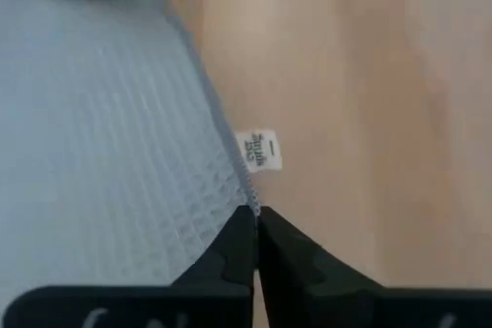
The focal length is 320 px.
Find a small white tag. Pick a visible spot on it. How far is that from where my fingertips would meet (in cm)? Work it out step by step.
Where the fingertips would meet: pixel (247, 228), depth ≈ 10.9 cm
Small white tag: pixel (259, 151), depth ≈ 17.2 cm
Forward = object depth - fingertip depth = 17.2 - 10.9 = 6.3 cm
Right of the fingertips ≈ 1.3 cm
Down from the fingertips ≈ -3.1 cm
Total distance = sqrt(forward^2 + right^2 + down^2) = sqrt(6.3^2 + 1.3^2 + (-3.1)^2) = 7.1 cm
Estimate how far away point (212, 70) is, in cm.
19.4
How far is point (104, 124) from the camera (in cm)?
18.5
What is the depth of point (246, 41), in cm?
20.2
